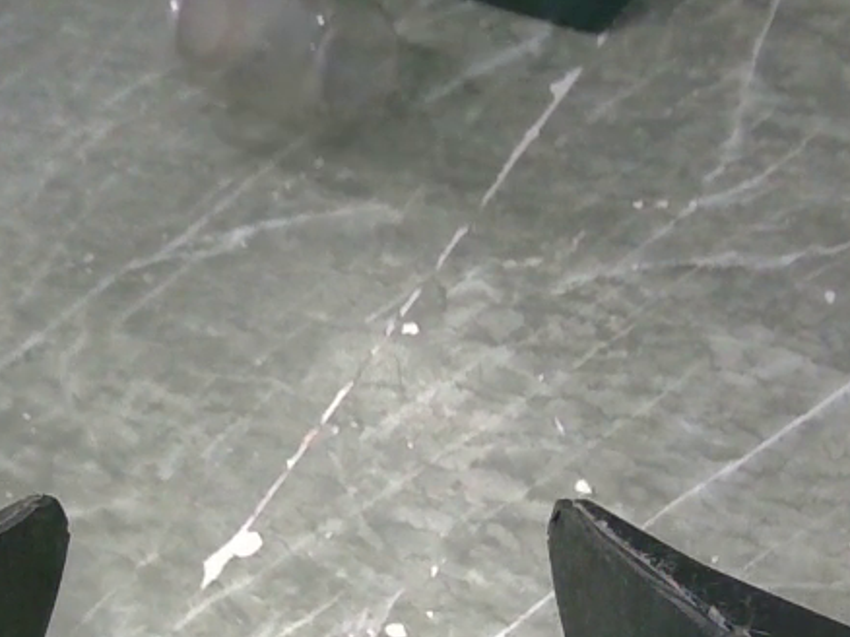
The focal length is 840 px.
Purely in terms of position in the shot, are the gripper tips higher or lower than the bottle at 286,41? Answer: lower
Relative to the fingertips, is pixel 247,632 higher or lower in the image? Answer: lower
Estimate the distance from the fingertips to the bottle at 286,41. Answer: 377 millimetres
